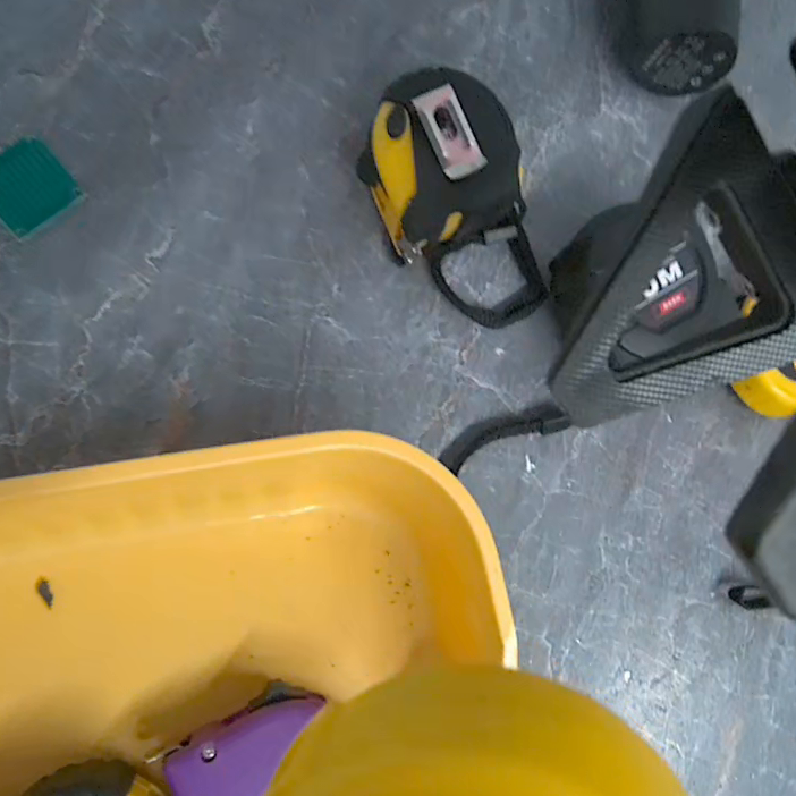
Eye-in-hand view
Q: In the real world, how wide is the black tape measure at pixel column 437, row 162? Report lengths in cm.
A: Approximately 5.8 centimetres.
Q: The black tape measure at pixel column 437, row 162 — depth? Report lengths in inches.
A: Approximately 11.8 inches.
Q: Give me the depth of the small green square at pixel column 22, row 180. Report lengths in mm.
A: Approximately 287 millimetres.
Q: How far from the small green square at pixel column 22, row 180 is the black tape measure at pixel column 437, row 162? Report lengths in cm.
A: Approximately 15.7 centimetres.
